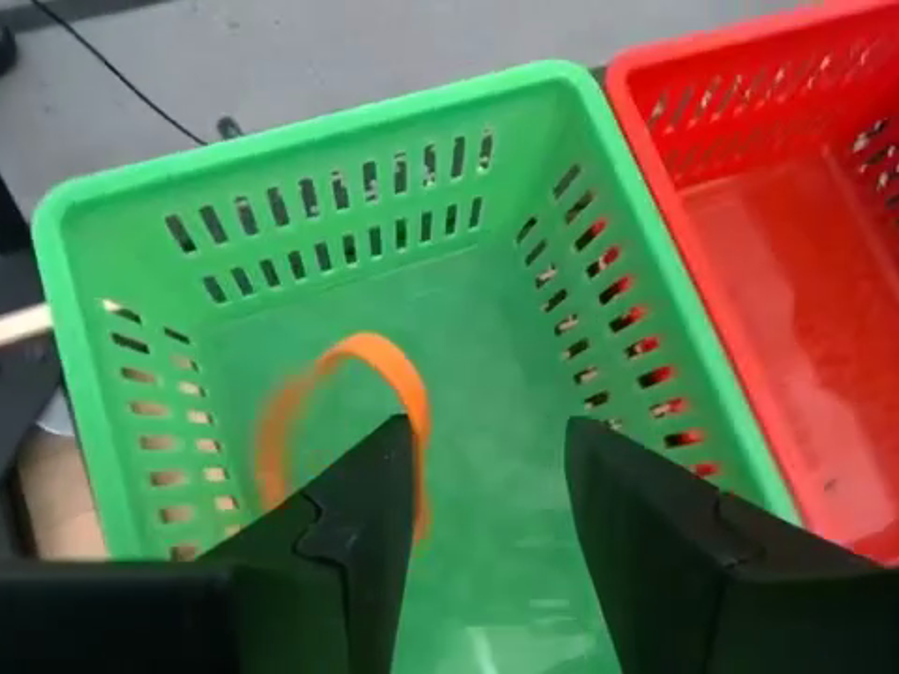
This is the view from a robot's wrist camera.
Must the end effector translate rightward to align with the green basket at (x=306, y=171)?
no

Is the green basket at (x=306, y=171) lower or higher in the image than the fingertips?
higher

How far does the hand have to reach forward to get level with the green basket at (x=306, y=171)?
3.0 centimeters

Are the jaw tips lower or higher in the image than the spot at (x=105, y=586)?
higher

